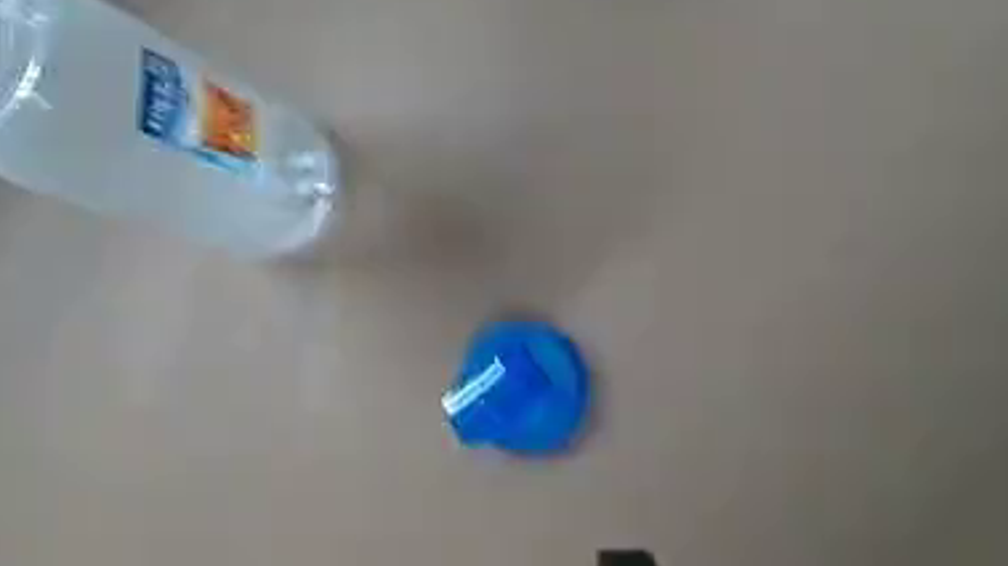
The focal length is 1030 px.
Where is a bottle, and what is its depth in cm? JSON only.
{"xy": [75, 102], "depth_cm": 42.3}
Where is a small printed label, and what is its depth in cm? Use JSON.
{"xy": [187, 112], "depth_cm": 47.4}
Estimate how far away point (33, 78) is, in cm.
40.8
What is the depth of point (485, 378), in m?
0.50
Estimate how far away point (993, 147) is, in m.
0.44
